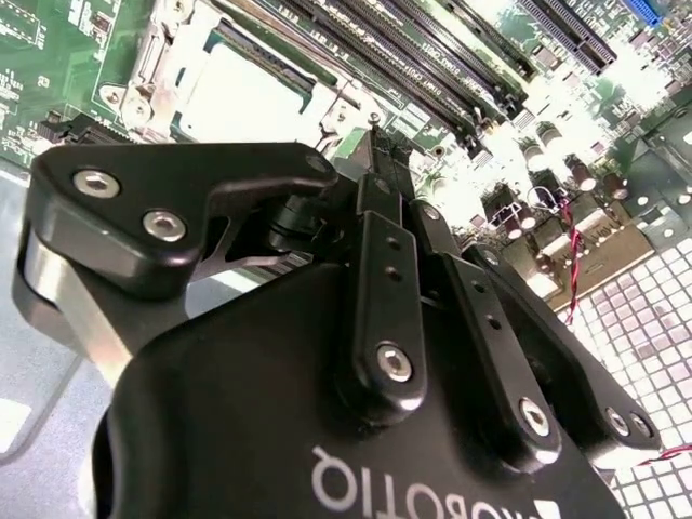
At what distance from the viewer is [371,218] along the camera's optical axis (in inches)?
4.06

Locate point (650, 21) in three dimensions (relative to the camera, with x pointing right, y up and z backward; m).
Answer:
(0.101, 0.078, -0.140)

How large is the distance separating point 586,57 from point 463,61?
0.137 feet

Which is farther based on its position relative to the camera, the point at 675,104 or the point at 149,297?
the point at 675,104

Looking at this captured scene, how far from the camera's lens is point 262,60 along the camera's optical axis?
16.0 cm

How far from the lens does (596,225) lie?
0.19 metres

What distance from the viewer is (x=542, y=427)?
7.3 centimetres

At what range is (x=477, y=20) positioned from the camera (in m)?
0.15

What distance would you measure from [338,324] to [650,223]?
0.16 meters

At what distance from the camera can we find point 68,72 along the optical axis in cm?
17.2

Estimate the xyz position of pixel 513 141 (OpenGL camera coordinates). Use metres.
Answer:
(0.072, 0.049, -0.181)

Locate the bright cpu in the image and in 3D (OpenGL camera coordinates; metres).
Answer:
[242, 93], at (-0.039, 0.064, -0.166)

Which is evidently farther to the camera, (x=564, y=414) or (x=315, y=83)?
(x=315, y=83)

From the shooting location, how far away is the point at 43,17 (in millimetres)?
158

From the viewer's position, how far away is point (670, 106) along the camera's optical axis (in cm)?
16.8

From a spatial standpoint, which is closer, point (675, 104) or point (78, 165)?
point (78, 165)
